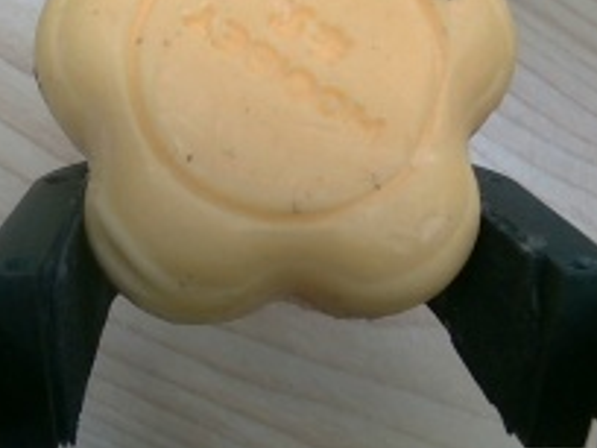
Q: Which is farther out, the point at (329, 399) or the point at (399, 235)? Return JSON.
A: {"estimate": "point at (329, 399)"}
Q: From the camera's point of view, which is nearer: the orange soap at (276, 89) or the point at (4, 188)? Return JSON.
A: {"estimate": "orange soap at (276, 89)"}
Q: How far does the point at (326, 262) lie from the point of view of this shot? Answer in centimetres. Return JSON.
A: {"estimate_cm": 6.6}
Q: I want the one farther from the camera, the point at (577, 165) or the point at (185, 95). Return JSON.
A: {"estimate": "point at (577, 165)"}
